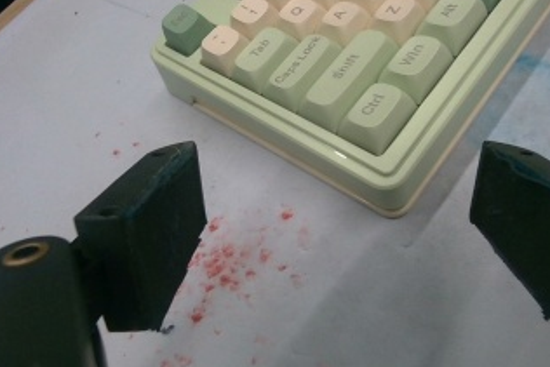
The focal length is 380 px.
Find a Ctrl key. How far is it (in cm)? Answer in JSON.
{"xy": [378, 115], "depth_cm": 12.1}
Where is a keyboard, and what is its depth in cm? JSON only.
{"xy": [347, 70], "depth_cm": 13.3}
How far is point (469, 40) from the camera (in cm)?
13.6
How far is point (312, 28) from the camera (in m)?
0.15
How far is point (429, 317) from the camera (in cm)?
11.6
